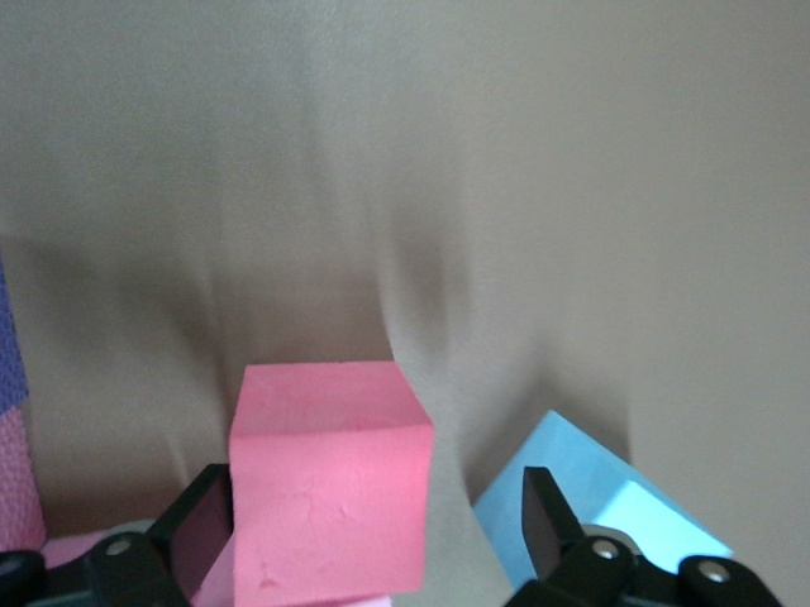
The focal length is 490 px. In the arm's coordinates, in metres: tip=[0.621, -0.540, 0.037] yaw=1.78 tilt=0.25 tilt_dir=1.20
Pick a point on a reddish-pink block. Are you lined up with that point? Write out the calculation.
Reddish-pink block: at (330, 478)
Where the gripper would land: (378, 494)
Gap right in the image ≈ -0.016 m
Gap up in the image ≈ 0.020 m
Image right, in the arm's axes = (cos(yaw), sin(yaw)) = (cos(1.78), sin(1.78)) = (-0.208, 0.978)
Image up, in the arm's axes = (-sin(yaw), cos(yaw)) = (-0.978, -0.208)
Move = gap right × image right + gap up × image up = -0.016 × (-0.208, 0.978) + 0.020 × (-0.978, -0.208) = (-0.016, -0.020) m
Target = tip + move = (0.621, -0.540) + (-0.016, -0.020) = (0.605, -0.560) m
Distance to move = √((-0.016)² + (-0.020)²) = 0.026 m
Lined up (within 0.02 m)? 0.026 ≥ 0.02, so no
